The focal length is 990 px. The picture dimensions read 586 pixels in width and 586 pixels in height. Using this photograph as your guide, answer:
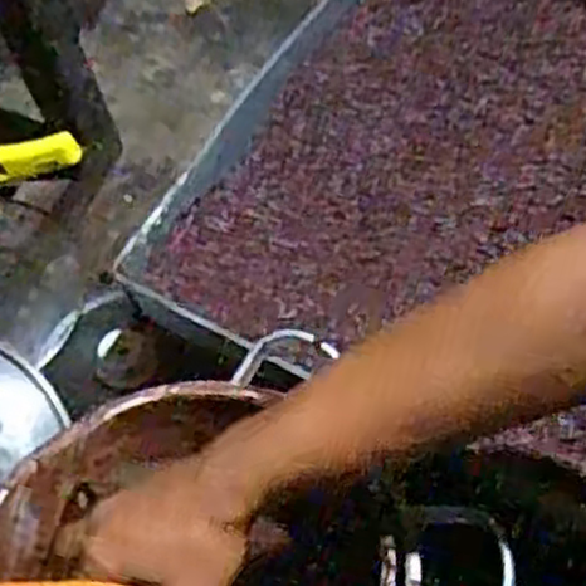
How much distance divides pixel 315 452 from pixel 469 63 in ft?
1.47

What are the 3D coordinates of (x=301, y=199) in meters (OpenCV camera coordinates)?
(0.007, -0.074, 0.803)

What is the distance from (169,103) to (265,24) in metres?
0.16

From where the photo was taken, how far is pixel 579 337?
17.31 inches

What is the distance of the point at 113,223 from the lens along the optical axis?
110.0 cm

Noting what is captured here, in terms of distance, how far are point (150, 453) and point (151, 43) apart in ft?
2.27

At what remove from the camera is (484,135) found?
2.598 feet

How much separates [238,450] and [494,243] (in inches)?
11.97

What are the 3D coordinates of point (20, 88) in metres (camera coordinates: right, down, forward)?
(-0.306, -0.229, 1.187)

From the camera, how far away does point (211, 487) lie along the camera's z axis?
0.52 meters

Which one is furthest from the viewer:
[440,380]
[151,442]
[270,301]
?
[270,301]

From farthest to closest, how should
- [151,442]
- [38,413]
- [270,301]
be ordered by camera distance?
[38,413] → [270,301] → [151,442]

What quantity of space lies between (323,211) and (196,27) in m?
0.53

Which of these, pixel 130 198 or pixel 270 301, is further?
pixel 130 198

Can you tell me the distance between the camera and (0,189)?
1084 mm

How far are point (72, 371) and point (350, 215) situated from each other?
306 millimetres

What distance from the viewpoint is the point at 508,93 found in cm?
81.2

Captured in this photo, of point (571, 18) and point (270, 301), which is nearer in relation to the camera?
point (270, 301)

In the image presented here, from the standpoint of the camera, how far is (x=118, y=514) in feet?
1.79

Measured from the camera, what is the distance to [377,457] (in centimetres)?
49.0

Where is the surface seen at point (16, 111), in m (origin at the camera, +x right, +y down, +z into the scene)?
(-0.312, -0.204, 1.190)

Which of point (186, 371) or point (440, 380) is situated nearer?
point (440, 380)

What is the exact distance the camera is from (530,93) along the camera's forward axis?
0.81m
